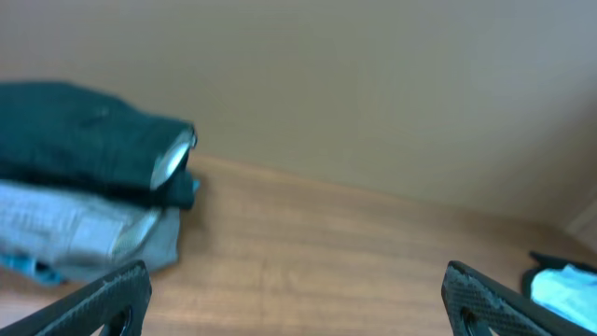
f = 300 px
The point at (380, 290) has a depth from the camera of 16.9 inches.
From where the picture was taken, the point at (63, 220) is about 10.5 inches away.
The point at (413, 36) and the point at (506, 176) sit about 18.2 inches from each other.
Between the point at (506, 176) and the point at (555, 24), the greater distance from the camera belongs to the point at (506, 176).
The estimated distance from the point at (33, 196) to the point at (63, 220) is 1.5 inches.
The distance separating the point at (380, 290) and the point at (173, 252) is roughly 11.1 inches.
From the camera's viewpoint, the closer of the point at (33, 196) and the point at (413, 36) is the point at (33, 196).
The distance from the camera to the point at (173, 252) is 13.9 inches.
